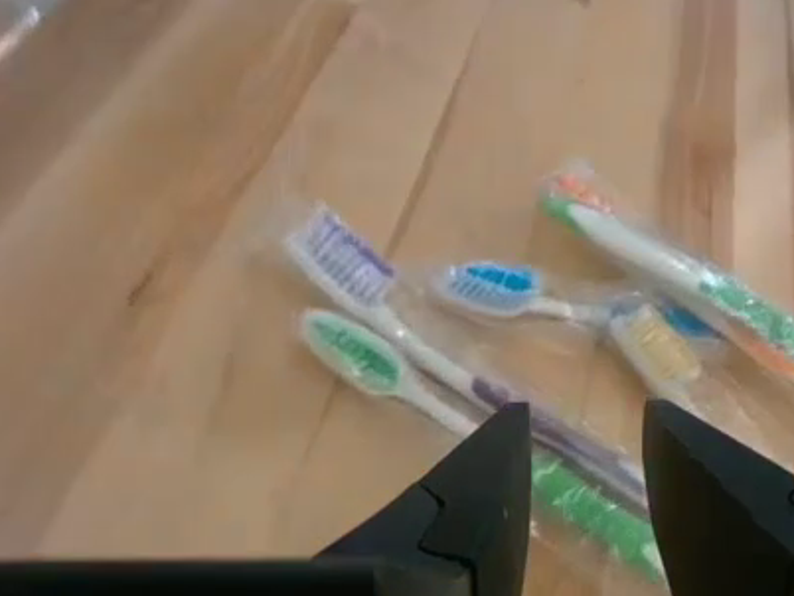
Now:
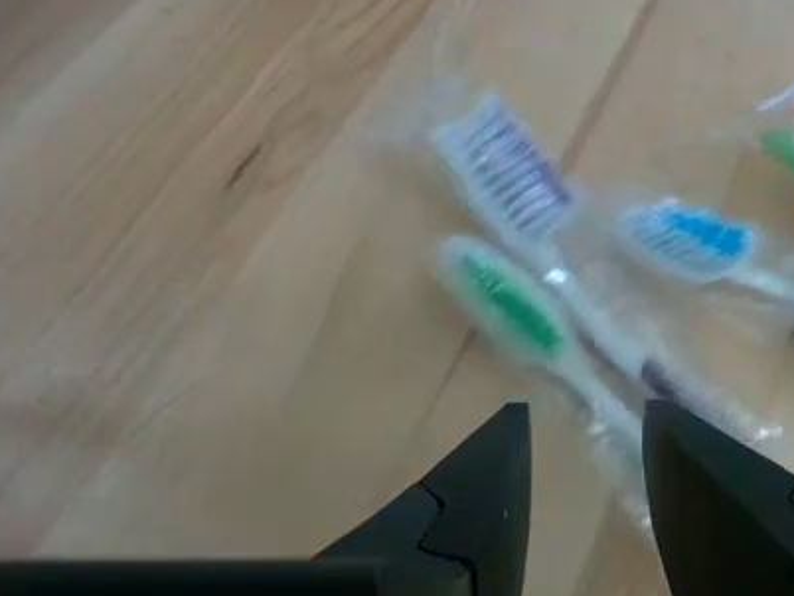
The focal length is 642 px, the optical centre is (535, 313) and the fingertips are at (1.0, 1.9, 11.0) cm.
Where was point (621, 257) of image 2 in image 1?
[440, 307]
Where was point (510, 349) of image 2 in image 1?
[366, 386]
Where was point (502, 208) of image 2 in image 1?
[341, 285]
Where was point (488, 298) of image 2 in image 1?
[342, 352]
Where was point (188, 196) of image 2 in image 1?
[99, 317]
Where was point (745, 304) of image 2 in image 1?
[547, 326]
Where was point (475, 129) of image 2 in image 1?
[313, 232]
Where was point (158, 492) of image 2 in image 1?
[98, 537]
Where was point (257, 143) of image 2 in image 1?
[149, 269]
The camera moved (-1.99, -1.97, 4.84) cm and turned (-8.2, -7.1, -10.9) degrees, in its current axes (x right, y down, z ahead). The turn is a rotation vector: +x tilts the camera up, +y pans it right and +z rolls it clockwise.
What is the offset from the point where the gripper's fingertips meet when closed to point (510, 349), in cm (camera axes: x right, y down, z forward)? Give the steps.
In image 1: (366, 386)
Lens distortion: small
Corrected for the turn = (366, 386) rotated by (8.2, 7.1, 10.9) degrees = (447, 269)
Parallax in y = 269 − 349 = -80 px
Pixels from centre = 269 − 313 = -44 px
Depth = (focal length × move down − pixels from centre × move ahead) / parallax = (642 × (-1.97) − (-44) × 4.84) / (-80) = (-1264.74 − (-212.96)) / (-80) = -1051.78 / (-80) = 13.1 cm
Right of the camera = (x − centre x) × depth / focal length = (510 − 535) × 13.1 / 642 = -0.5 cm
Down from the camera = (y − centre y) × depth / focal length = (349 − 313) × 13.1 / 642 = 0.7 cm
From the fingertips = (right, down, depth) − fingertips = (-0.5, 0.7, 13.1) − (1.0, 1.9, 11.0) = (-1.5, -1.2, 2.1) cm
Between the fingers? no
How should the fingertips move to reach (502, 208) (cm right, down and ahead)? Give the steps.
In image 1: (341, 285)
Lens distortion: small
Corrected for the turn = (341, 285) rotated by (8.2, 7.1, 10.9) degrees = (439, 166)
Parallax in x = 439 − 502 = -63 px
Pixels from centre = 439 − 535 = -96 px
Depth = (focal length × move right − pixels from centre × move ahead) / parallax = (642 × (-1.99) − (-96) × 4.84) / (-63) = (-1277.58 − (-464.64)) / (-63) = -812.94 / (-63) = 12.9 cm
Right of the camera = (x − centre x) × depth / focal length = (502 − 535) × 12.9 / 642 = -0.7 cm
Down from the camera = (y − centre y) × depth / focal length = (208 − 313) × 12.9 / 642 = -2.1 cm
From the fingertips = (right, down, depth) − fingertips = (-0.7, -2.1, 12.9) − (1.0, 1.9, 11.0) = (-1.7, -4.0, 1.9) cm
Between the fingers? no
